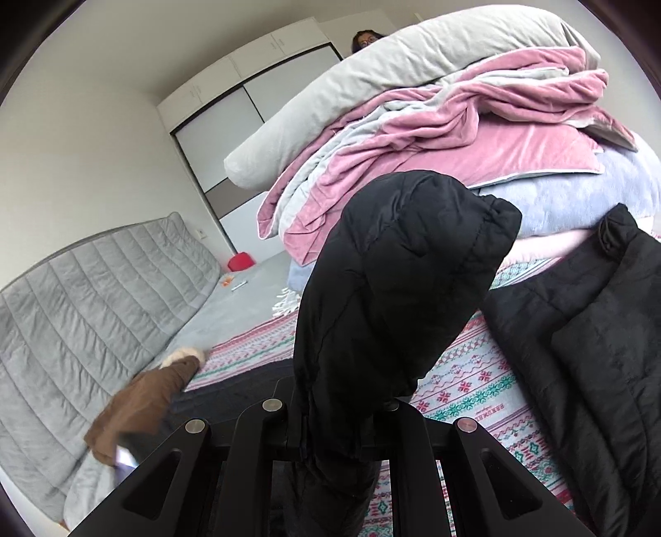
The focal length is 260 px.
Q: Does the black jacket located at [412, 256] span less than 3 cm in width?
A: Nope.
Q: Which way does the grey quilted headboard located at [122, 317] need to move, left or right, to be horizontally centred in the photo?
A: Right.
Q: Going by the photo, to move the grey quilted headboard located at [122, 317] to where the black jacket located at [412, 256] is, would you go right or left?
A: Right.
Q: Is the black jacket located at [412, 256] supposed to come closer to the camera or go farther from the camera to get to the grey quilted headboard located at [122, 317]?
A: Farther.
